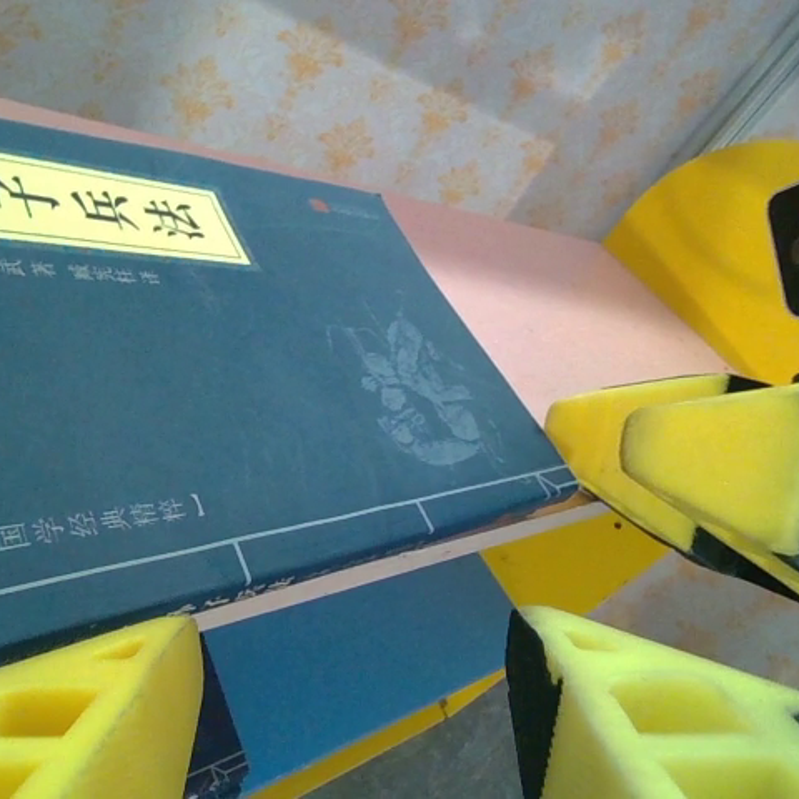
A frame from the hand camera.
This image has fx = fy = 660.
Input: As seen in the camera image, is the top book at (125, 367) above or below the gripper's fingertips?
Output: above
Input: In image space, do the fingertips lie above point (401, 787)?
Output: yes
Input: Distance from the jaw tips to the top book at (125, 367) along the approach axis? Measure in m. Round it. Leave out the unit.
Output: 0.05
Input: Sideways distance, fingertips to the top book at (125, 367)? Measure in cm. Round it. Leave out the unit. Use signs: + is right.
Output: -5
